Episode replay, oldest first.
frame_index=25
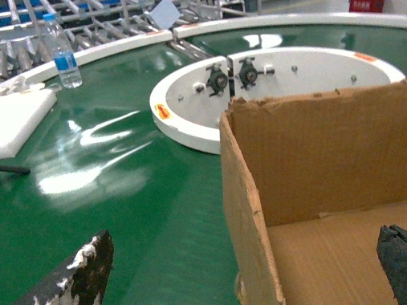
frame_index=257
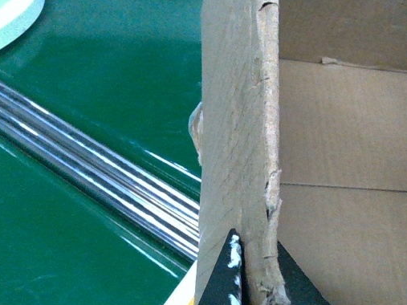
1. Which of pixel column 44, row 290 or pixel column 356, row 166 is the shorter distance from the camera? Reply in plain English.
Pixel column 356, row 166 is in front.
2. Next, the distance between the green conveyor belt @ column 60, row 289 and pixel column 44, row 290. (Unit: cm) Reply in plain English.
Estimated: 1.7cm.
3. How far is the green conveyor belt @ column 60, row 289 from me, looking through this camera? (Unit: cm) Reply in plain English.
Its depth is about 35.5cm.
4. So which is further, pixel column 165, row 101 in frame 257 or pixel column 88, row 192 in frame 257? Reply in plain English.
Pixel column 165, row 101 in frame 257 is deeper.
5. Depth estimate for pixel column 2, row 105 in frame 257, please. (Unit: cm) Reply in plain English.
Roughly 50.3cm from the viewpoint.
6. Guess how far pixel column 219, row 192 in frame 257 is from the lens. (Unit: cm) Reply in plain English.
I'd estimate 13.3cm.
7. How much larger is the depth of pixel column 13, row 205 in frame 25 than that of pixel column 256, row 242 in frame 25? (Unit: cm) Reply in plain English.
Roughly 36.6cm farther from the camera.
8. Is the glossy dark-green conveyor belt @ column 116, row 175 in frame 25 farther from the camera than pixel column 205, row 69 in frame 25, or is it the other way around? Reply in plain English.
Probably pixel column 205, row 69 in frame 25.
